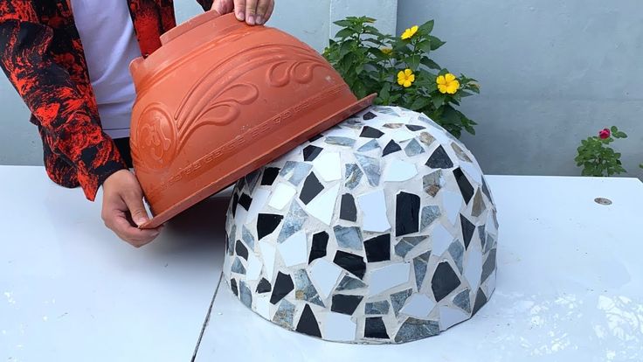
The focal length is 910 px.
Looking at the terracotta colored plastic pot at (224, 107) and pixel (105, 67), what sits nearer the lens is the terracotta colored plastic pot at (224, 107).
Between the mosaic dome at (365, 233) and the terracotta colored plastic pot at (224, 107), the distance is 0.26 meters.
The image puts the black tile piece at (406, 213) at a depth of 1.22 meters.
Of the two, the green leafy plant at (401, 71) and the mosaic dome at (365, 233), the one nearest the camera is the mosaic dome.
